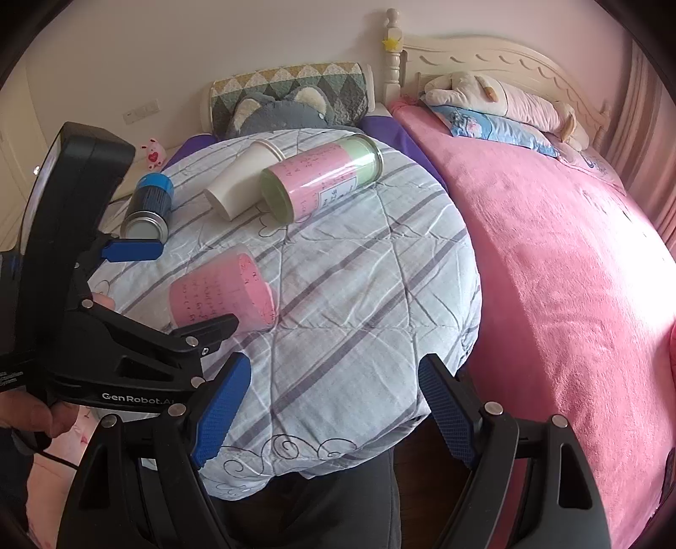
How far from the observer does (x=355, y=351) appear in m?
0.189

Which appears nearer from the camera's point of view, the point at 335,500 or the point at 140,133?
the point at 335,500

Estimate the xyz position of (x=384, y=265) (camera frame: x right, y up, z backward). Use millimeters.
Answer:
(46, 22, -236)

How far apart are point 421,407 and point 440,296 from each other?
0.097 metres

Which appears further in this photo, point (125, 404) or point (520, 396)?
point (520, 396)

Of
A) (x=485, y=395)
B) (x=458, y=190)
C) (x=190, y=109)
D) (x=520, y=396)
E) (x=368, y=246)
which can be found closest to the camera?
(x=368, y=246)

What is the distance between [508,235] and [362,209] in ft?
1.347

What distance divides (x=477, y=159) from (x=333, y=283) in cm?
76.6

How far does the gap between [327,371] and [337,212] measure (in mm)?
180

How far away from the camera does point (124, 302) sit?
225 mm

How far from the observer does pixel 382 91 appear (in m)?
0.956

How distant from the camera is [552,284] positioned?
0.402m

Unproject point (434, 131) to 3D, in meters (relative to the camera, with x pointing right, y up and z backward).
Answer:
(0.377, 0.589, -0.793)

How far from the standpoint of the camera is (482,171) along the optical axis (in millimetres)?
629

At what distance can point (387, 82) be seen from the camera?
2.993 ft

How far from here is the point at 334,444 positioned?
0.159m

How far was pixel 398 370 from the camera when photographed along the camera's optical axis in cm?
18.0

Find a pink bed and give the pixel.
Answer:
[571, 275]
